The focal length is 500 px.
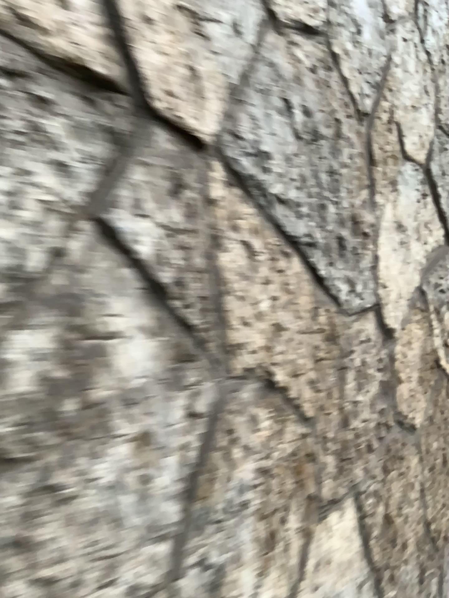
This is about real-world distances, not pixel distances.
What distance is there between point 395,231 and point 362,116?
29 centimetres

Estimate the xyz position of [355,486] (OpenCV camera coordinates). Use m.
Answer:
(0.27, 0.40, 1.04)

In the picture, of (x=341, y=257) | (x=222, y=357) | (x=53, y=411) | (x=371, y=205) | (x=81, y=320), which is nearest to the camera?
(x=53, y=411)

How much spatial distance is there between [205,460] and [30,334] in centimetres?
32

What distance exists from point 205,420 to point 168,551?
0.17 m

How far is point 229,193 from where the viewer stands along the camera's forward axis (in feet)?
2.55

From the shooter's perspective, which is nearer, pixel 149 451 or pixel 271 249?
pixel 149 451

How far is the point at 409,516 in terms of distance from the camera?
1.25 meters

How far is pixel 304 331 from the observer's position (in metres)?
0.90

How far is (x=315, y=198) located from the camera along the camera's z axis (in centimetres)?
95

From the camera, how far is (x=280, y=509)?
838 mm

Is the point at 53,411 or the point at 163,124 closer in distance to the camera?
the point at 53,411

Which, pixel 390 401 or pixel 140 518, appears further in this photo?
pixel 390 401

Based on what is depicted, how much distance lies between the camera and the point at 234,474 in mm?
750

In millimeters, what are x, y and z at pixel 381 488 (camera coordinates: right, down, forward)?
(354, 440, 1128)

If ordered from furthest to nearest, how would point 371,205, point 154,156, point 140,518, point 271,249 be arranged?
1. point 371,205
2. point 271,249
3. point 154,156
4. point 140,518

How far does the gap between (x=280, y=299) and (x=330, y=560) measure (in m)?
0.52

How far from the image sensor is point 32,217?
21.3 inches

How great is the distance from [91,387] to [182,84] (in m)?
0.43

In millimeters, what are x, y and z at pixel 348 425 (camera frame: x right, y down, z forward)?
(254, 270, 1020)

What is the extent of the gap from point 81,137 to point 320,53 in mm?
619

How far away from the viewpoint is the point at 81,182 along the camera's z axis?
1.93ft

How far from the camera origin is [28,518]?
1.69 ft
